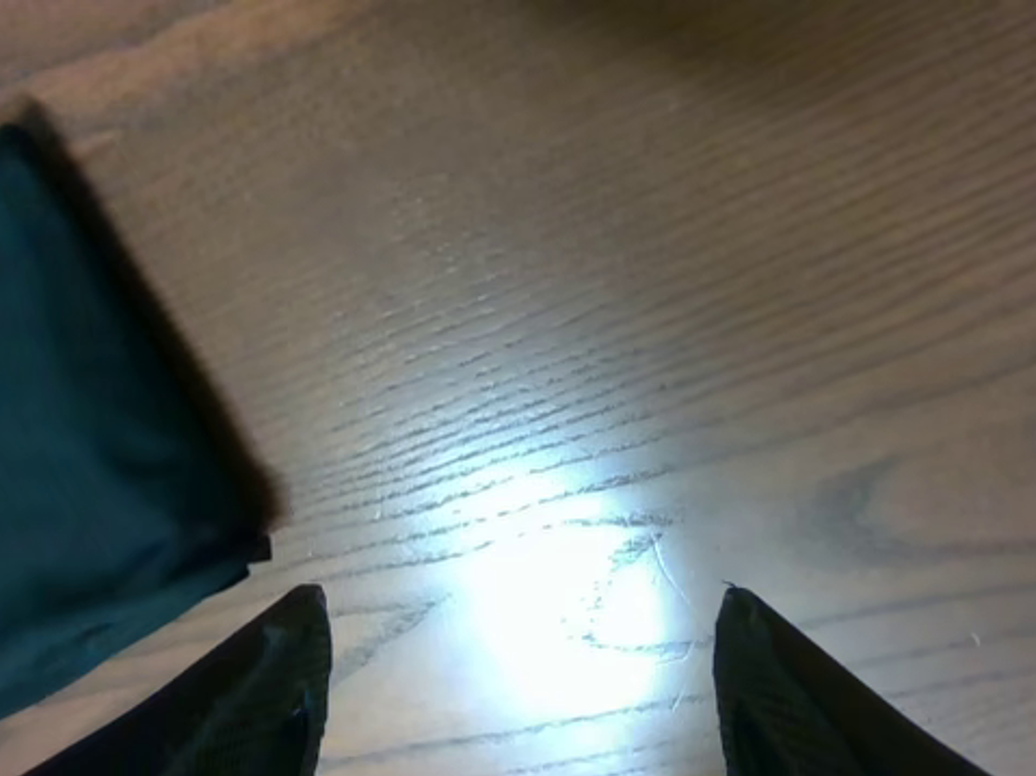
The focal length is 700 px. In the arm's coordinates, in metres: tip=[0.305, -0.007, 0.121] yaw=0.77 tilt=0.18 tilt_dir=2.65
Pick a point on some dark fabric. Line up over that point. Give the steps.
Dark fabric: at (50, 517)
Spot straight below the gripper: (549, 390)
Error right in the picture: about -0.165 m
Error up in the picture: about -0.044 m
Picture right, in the arm's axes = (cos(yaw), sin(yaw)) = (cos(0.77), sin(0.77)) = (0.718, 0.696)
Picture up, in the arm's axes = (-sin(yaw), cos(yaw)) = (-0.696, 0.718)
Move = error right * picture right + error up * picture up = -0.165 * (0.718, 0.696) + (-0.044) * (-0.696, 0.718) = (-0.088, -0.146) m
New position = tip + move = (0.305, -0.007) + (-0.088, -0.146) = (0.217, -0.153) m
Length of the move = sqrt((-0.088)^2 + (-0.146)^2) = 0.170 m
Lined up already (within 0.02 m)? 0.170 >= 0.02, so no
